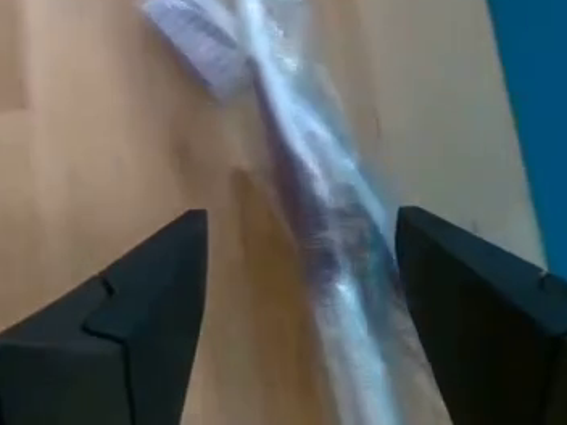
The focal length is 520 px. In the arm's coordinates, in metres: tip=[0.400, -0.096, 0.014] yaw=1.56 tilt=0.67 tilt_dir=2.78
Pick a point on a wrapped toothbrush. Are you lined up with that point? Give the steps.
Wrapped toothbrush: pixel (290, 153)
Spot straight below the gripper: (283, 234)
Gap right in the picture ≈ 0.001 m
Gap up in the picture ≈ 0.019 m
Picture right, in the arm's axes = (cos(yaw), sin(yaw)) = (cos(1.56), sin(1.56)) = (0.011, 1.000)
Picture up, in the arm's axes = (-sin(yaw), cos(yaw)) = (-1.000, 0.011)
Move = gap right * picture right + gap up * picture up = 0.001 * (0.011, 1.000) + 0.019 * (-1.000, 0.011) = (-0.019, 0.001) m
Goal = tip + move = (0.400, -0.096) + (-0.019, 0.001) = (0.381, -0.095) m
Length of the move = sqrt((-0.019)^2 + 0.001^2) = 0.019 m
Lined up (within 0.02 m)? 0.019 < 0.02, so yes
